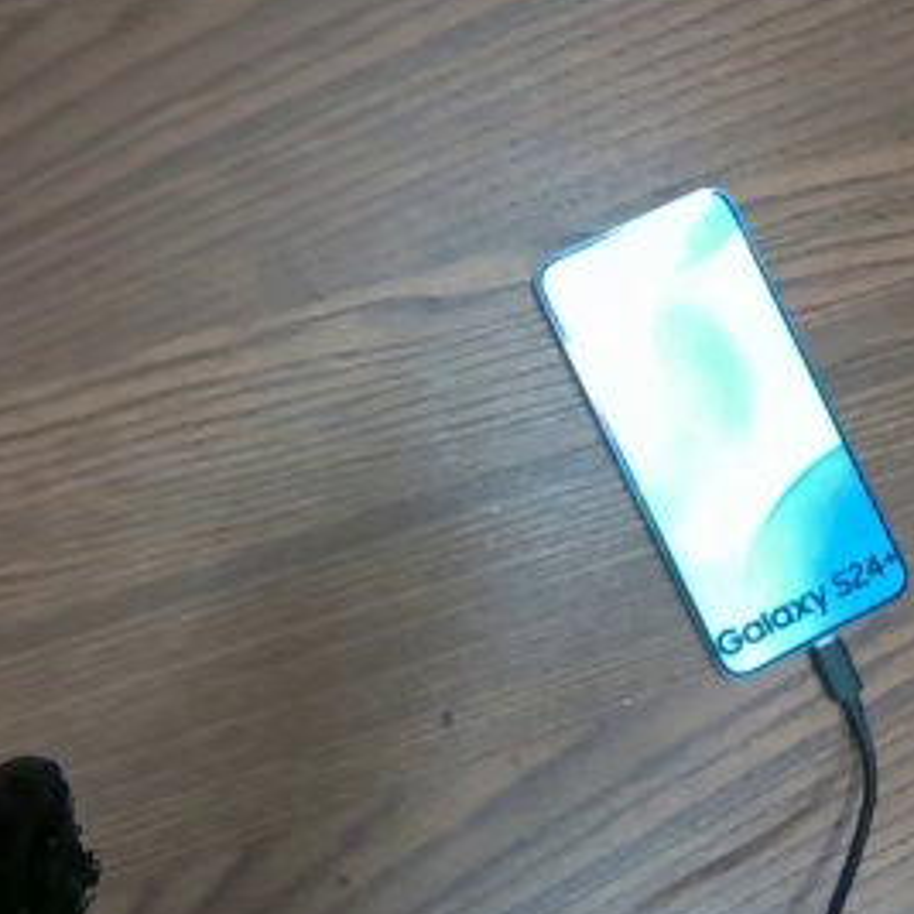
Q1. Let's figure out how wide the phone is. (in millimetres)
A1. The real-world width of the phone is close to 73 mm.

Q2. What is the longest dimension of the phone? (in millimetres)
A2. In the real world, the longest dimension of the phone is about 158 mm.

